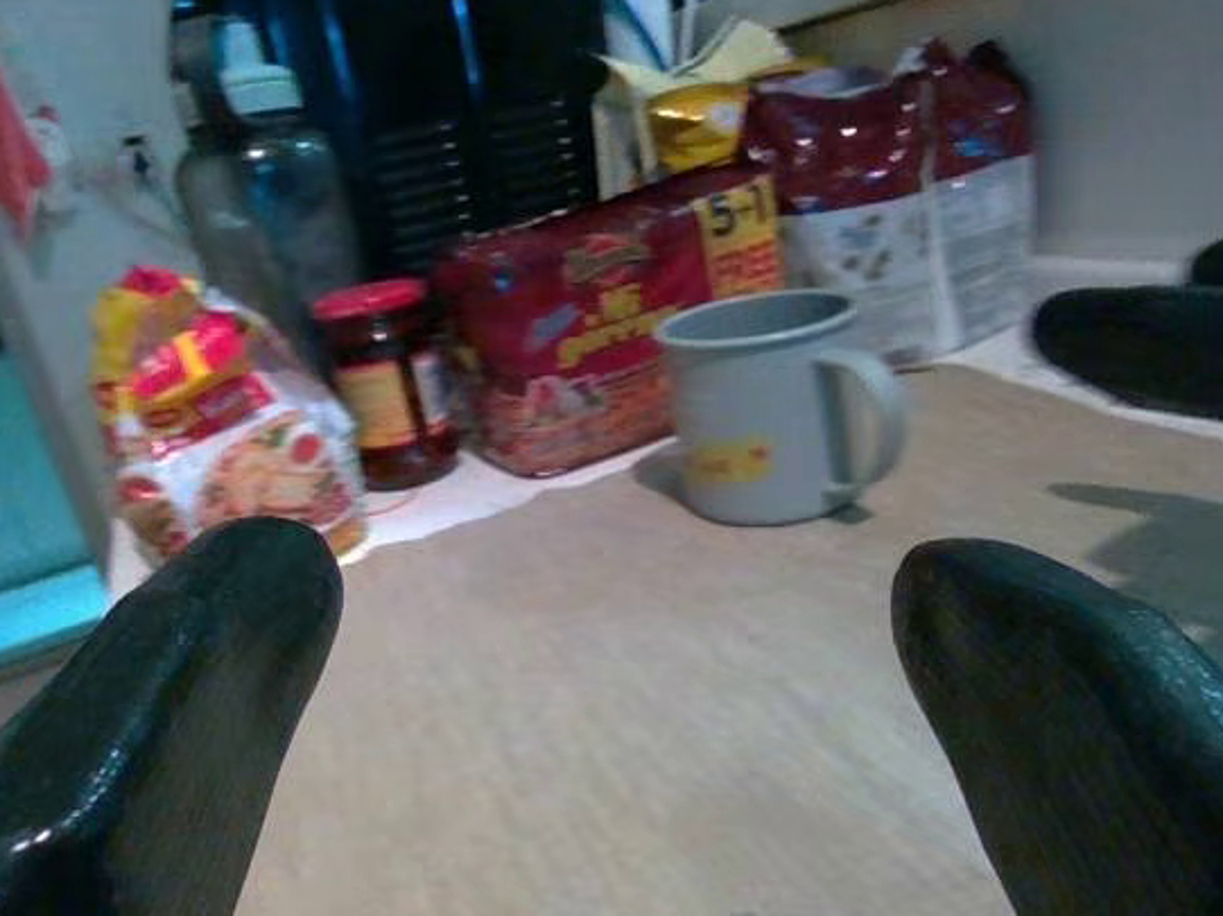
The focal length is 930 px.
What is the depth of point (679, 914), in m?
0.209
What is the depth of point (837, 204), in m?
0.497
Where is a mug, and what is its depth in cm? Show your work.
Location: (767, 405)
Edges: (677, 423), (904, 390)
Size in the image = √((904 - 677)² + (423 - 390)²) = 229 px
True size ≈ 9.0 cm
Depth = focal length · true size / size in the image = 930 · 9.0 / 229 = 36.6 cm
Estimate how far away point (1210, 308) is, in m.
0.201
